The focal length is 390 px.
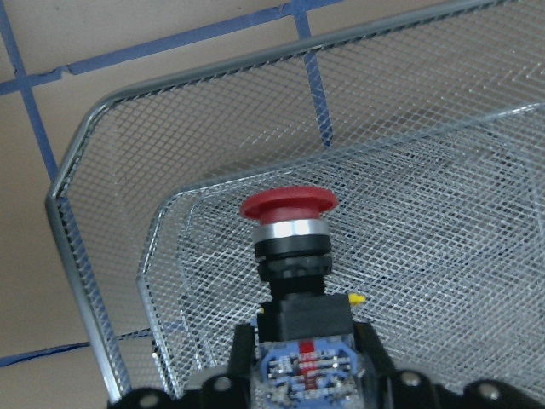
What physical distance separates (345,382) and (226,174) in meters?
0.227

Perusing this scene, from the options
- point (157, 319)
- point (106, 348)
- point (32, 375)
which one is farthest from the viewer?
point (32, 375)

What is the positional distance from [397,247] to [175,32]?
25.1 centimetres

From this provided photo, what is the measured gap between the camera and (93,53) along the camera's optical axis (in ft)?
1.060

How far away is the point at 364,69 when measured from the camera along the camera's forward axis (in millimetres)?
316

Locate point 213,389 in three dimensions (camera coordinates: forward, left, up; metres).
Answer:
(0.109, 0.018, -0.052)

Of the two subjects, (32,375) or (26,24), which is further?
(32,375)

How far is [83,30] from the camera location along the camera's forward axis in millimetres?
320

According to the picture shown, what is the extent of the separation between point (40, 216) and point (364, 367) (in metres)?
0.322

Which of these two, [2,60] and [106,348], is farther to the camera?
[2,60]

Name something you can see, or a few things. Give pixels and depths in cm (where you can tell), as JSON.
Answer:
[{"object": "button", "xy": [288, 206], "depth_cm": 15.4}, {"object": "wire-mesh shelf", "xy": [75, 255]}]

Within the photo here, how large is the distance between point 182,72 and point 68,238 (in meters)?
0.083

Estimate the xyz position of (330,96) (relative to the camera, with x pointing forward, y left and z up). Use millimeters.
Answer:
(321, -43, 86)

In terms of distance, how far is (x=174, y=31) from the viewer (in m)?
0.318

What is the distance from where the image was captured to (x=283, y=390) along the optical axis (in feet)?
0.434

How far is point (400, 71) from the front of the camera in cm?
31.5

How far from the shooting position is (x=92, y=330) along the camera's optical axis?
16.3 cm

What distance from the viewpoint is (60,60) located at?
325 millimetres
